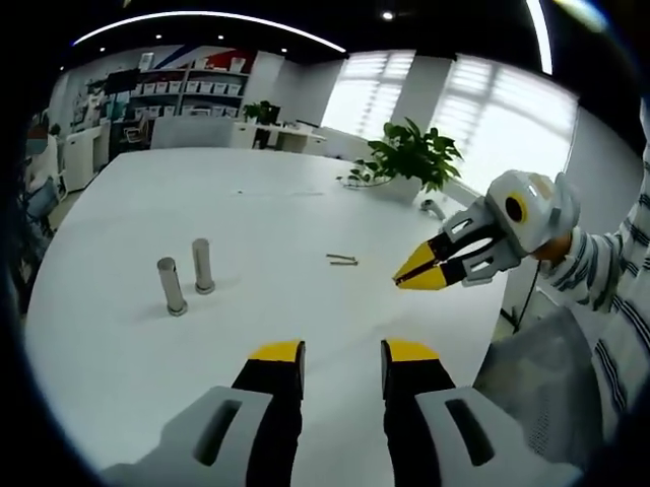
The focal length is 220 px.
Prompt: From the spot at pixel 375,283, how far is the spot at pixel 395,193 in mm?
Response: 628 millimeters

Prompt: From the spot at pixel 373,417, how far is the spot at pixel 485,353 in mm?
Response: 241 millimeters

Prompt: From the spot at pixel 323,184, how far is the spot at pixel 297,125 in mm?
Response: 3474 millimeters

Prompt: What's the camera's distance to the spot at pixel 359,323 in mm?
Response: 264 millimeters

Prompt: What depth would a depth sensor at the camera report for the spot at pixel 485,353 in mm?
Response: 267 millimeters

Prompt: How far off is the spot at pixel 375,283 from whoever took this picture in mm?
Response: 345 millimeters

